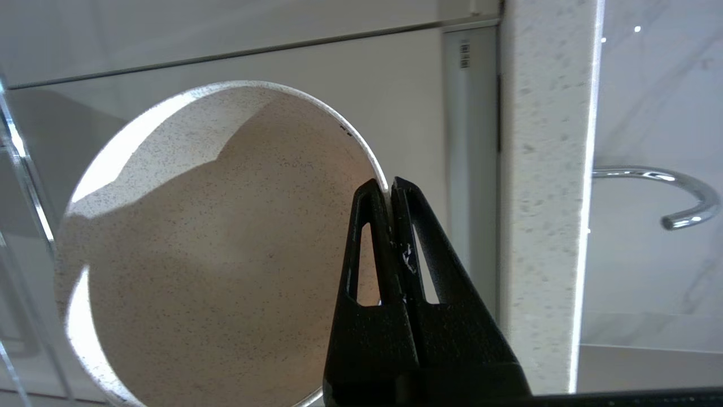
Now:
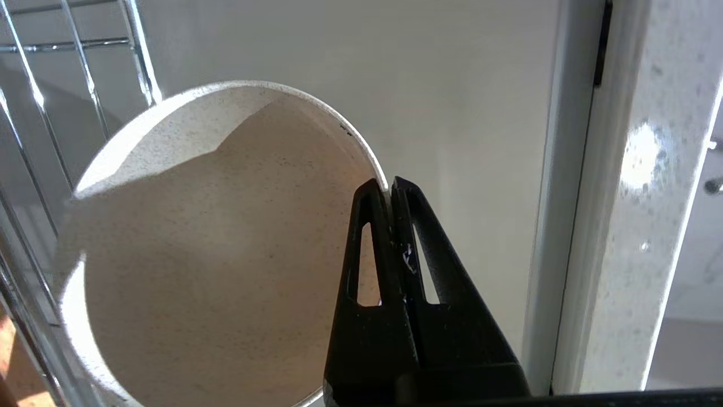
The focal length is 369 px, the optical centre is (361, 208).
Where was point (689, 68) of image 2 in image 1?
[553, 146]
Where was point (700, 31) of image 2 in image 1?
[556, 114]
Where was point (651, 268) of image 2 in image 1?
[553, 330]
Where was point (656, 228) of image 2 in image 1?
[551, 291]
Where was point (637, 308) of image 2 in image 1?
[547, 369]
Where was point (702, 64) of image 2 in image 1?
[563, 142]
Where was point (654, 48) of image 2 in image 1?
[520, 128]
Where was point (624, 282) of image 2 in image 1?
[531, 344]
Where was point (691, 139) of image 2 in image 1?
[567, 209]
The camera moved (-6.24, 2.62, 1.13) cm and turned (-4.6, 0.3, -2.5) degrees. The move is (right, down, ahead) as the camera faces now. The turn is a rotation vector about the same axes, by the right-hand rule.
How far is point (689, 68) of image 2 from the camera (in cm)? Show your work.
Same point in image 1: (553, 146)
Lens distortion: small
With the camera's turn undone = (553, 146) rotated by (4.6, -0.3, 2.5) degrees = (557, 124)
Disparity in x = 557 - 689 = -132 px
Pixels from centre = 557 - 361 = 196 px
Depth = (focal length * move right - pixels from centre * move ahead) / disparity = (369 * (-6.24) - 196 * 1.13) / (-132) = (-2302.56 - 221.48) / (-132) = -2524.04 / (-132) = 19.1 cm
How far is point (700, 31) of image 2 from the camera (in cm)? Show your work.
Same point in image 1: (556, 114)
Lens distortion: small
With the camera's turn undone = (556, 114) rotated by (4.6, -0.3, 2.5) degrees = (563, 91)
Disparity in x = 563 - 700 = -137 px
Pixels from centre = 563 - 361 = 202 px
Depth = (focal length * move right - pixels from centre * move ahead) / disparity = (369 * (-6.24) - 202 * 1.13) / (-137) = (-2302.56 - 228.26) / (-137) = -2530.82 / (-137) = 18.5 cm
